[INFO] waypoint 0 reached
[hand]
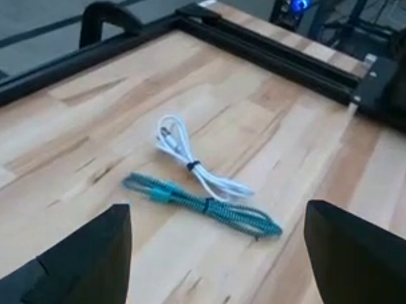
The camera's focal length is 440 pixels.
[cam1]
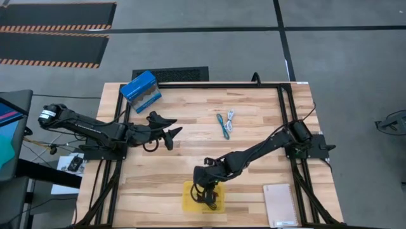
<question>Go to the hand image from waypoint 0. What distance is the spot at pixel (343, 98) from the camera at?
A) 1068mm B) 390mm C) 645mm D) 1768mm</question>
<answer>C)</answer>
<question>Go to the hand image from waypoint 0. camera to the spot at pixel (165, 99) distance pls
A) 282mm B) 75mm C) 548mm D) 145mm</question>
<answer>C)</answer>
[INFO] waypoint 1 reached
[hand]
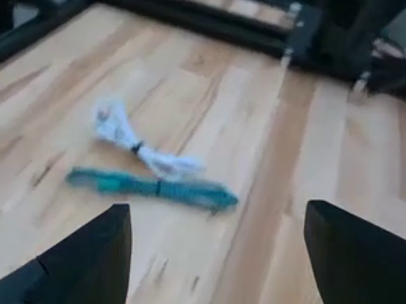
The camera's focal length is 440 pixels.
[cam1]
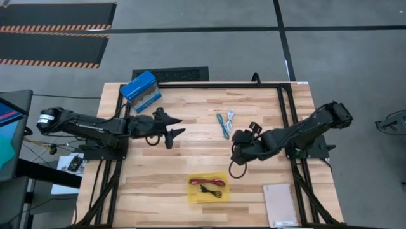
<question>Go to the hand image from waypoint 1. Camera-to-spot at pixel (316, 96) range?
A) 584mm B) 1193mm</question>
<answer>A)</answer>
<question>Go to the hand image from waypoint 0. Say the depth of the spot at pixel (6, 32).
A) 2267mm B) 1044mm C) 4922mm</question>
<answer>A)</answer>
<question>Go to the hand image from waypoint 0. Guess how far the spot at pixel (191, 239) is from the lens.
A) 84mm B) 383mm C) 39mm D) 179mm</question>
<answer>B)</answer>
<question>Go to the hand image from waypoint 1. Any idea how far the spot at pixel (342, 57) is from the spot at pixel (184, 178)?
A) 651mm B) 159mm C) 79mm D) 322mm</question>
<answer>D)</answer>
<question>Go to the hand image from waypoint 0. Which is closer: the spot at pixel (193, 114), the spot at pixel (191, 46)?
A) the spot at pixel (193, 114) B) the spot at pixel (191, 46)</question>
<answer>A)</answer>
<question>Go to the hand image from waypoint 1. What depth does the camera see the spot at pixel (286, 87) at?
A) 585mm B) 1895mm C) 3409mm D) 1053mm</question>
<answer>A)</answer>
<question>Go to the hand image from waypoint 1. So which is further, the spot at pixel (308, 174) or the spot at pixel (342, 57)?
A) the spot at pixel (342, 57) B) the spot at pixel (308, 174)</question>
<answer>A)</answer>
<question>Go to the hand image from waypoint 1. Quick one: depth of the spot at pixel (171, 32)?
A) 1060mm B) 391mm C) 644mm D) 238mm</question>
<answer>C)</answer>
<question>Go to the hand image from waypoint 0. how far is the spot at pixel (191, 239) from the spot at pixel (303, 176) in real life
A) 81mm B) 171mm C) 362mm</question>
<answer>B)</answer>
